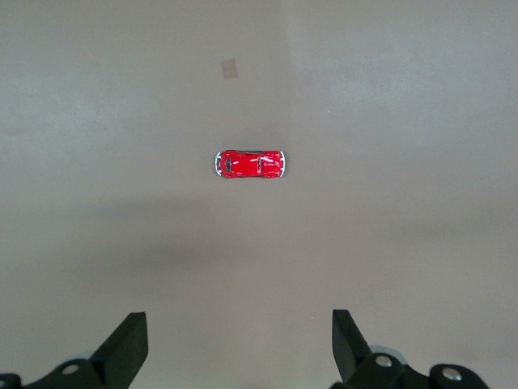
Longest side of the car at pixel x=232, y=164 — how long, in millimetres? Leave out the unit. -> 118
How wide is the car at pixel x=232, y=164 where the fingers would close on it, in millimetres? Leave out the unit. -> 43
